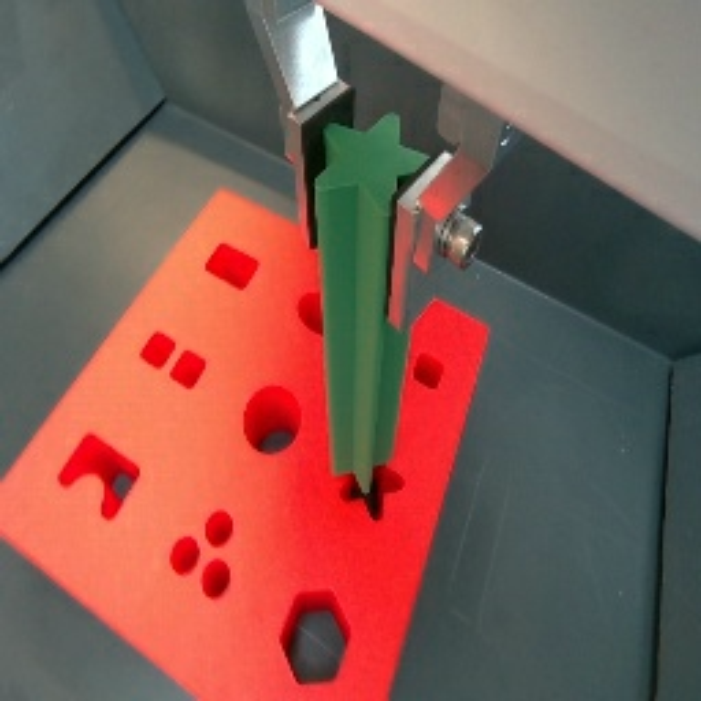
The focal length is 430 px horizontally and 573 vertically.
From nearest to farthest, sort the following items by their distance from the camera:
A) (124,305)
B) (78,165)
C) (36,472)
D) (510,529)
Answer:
(36,472)
(510,529)
(124,305)
(78,165)

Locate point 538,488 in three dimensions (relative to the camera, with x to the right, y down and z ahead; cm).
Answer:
(13.9, 7.4, 30.3)

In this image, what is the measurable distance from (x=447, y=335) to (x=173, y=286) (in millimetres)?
193

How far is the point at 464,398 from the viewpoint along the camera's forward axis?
0.274 meters

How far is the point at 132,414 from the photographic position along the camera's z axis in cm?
25.9

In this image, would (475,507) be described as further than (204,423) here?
Yes

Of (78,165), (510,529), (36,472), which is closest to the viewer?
(36,472)

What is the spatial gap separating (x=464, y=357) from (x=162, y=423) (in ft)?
0.639

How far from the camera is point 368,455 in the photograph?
0.642 feet

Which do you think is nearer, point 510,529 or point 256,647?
point 256,647

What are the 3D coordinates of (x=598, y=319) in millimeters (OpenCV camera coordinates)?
(221, -20, 366)

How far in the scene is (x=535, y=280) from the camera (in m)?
0.375

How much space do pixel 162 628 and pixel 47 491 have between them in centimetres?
9.1

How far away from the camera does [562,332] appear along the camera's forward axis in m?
0.362

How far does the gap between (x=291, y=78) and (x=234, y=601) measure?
0.615 ft

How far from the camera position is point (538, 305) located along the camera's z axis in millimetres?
373

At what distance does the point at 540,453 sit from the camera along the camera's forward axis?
1.031 ft

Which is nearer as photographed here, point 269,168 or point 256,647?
point 256,647

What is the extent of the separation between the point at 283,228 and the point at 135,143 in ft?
0.717

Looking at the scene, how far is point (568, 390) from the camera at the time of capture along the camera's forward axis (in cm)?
33.8

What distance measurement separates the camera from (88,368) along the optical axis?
270mm

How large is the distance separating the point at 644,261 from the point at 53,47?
0.529 metres

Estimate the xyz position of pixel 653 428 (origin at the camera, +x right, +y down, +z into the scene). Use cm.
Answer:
(24.1, 4.6, 32.8)
